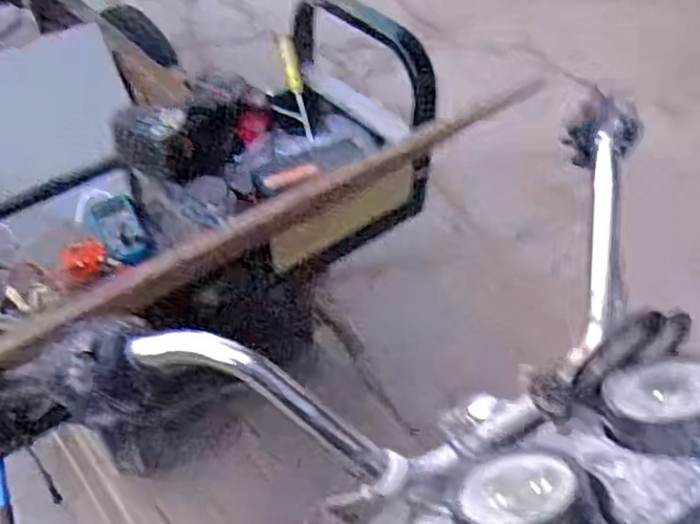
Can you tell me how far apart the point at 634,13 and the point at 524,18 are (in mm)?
373

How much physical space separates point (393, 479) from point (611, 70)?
6.921ft

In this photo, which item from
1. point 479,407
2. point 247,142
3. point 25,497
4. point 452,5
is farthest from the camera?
point 452,5

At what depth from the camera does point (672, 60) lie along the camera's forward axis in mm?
2150

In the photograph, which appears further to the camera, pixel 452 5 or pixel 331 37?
pixel 452 5

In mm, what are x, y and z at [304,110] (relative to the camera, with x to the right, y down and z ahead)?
(-78, -260, 1204)

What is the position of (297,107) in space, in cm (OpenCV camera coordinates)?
(-9.2, -26.8, 121.6)

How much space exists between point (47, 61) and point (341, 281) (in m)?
1.22

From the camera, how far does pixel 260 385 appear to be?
0.49 metres

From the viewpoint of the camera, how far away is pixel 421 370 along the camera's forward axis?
75.75 inches

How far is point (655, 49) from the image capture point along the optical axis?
2184 mm

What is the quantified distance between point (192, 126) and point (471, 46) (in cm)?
173.7

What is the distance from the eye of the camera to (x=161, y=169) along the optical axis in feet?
3.46

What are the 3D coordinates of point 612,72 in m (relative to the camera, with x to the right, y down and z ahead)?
(0.857, -0.617, 2.289)

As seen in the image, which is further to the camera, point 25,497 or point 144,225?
point 25,497

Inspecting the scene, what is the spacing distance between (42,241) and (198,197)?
29.5 cm

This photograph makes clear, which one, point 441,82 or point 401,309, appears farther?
point 441,82

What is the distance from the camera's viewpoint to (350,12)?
1.02 m

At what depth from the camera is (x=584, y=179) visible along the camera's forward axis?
1730mm

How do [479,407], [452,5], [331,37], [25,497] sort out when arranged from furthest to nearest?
[452,5] > [331,37] > [25,497] > [479,407]

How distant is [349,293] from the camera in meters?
1.86

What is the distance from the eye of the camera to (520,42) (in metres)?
2.49

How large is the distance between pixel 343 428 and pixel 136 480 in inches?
31.92
